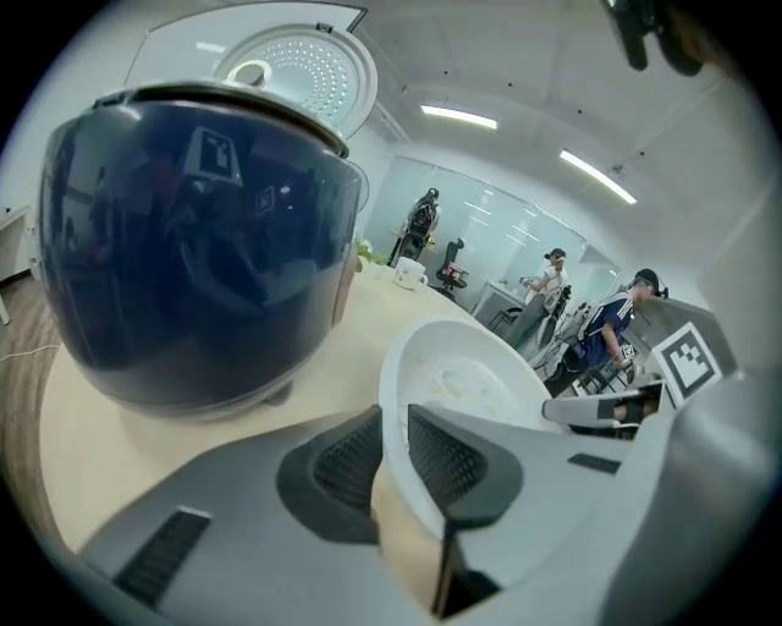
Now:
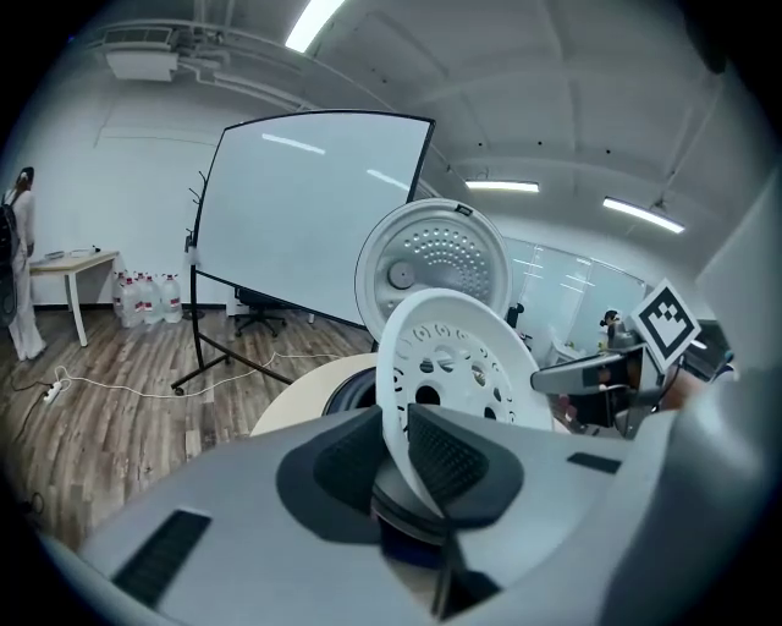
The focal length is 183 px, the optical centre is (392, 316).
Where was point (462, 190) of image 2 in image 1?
[416, 113]
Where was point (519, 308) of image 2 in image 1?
[460, 244]
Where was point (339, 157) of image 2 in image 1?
out of view
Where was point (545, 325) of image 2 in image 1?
[482, 263]
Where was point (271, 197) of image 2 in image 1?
out of view
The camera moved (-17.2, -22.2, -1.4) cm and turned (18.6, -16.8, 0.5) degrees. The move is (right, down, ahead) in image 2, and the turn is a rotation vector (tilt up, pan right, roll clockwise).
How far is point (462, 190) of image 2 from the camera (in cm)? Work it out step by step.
Same point in image 1: (416, 113)
Lens distortion: too large to triangulate
Depth by eye ~ 380.3 cm
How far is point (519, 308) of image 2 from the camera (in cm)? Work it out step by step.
Same point in image 1: (460, 244)
Lens distortion: too large to triangulate
Depth by eye ~ 295.2 cm
